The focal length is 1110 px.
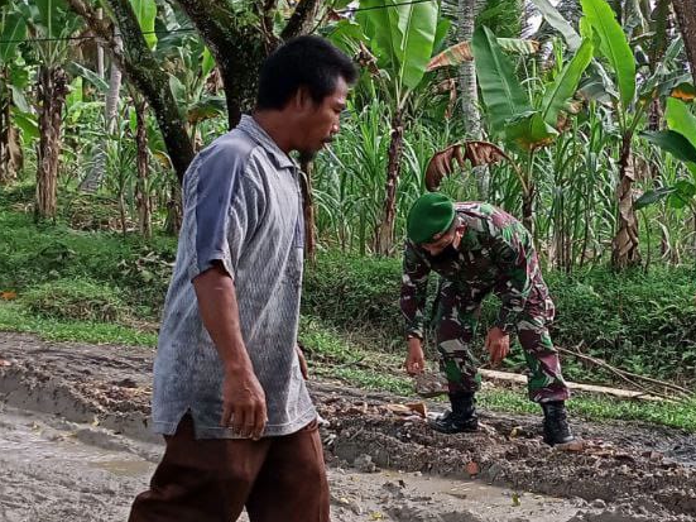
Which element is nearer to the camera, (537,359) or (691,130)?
(537,359)

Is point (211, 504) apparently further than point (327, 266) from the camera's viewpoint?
No

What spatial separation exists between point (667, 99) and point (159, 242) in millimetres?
6717

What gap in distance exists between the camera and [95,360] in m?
8.71

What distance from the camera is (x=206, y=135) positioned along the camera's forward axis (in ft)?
50.4

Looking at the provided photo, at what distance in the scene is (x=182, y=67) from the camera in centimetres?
1446

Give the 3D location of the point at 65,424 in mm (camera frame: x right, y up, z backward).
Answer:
(-1645, -972, -6826)

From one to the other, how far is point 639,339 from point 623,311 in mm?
393

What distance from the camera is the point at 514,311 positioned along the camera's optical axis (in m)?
6.03

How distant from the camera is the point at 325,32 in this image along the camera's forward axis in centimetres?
1238

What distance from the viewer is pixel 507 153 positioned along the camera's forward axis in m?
10.8

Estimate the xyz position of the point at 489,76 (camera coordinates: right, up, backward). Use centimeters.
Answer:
(128, 166, -1011)

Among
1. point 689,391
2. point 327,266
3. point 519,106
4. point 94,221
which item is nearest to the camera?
point 689,391

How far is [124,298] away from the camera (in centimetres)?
1235

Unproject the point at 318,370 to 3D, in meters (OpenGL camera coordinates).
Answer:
(-0.22, -0.85, -8.70)

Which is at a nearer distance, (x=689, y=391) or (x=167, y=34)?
(x=689, y=391)

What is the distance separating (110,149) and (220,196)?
529 inches

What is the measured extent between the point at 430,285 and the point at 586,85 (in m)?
3.69

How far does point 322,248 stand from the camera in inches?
541

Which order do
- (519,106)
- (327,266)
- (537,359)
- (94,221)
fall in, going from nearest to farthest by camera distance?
(537,359)
(519,106)
(327,266)
(94,221)

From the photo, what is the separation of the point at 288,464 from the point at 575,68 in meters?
7.51

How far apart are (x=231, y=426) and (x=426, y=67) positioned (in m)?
9.07

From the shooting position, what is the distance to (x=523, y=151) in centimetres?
1035
